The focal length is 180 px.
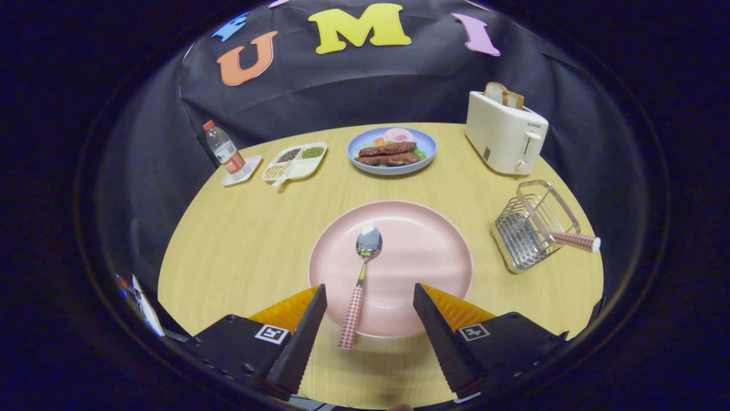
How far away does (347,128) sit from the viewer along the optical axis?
570 mm

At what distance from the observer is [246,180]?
435 millimetres

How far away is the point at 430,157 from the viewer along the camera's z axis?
1.115ft

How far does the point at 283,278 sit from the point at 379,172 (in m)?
0.266

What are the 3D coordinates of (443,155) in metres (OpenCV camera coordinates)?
(0.175, -0.144, 0.396)

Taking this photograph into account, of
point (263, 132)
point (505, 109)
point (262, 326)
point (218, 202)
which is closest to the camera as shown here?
point (262, 326)

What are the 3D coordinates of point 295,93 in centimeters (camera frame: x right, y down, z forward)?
(-28.4, -49.5, 51.6)

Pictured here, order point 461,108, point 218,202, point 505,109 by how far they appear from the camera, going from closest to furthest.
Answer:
1. point 505,109
2. point 218,202
3. point 461,108

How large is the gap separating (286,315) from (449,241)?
0.214 m

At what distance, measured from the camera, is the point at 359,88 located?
0.517m

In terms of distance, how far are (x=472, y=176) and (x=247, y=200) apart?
20.10 inches

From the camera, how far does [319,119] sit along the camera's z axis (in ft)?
2.013

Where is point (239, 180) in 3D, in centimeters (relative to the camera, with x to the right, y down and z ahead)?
(-37.0, -8.9, 41.5)

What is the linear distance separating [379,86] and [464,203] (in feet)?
1.789

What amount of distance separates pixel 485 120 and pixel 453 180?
178 mm

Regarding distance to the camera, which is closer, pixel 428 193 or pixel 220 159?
pixel 428 193

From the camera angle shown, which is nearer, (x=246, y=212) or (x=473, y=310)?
(x=473, y=310)

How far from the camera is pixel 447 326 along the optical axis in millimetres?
72

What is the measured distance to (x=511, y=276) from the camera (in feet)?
0.585

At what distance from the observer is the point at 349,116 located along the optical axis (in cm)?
60.8

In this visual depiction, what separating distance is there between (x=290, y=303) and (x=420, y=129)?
22.48 inches

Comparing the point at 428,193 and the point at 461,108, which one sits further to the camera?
the point at 461,108

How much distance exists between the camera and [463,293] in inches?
6.64
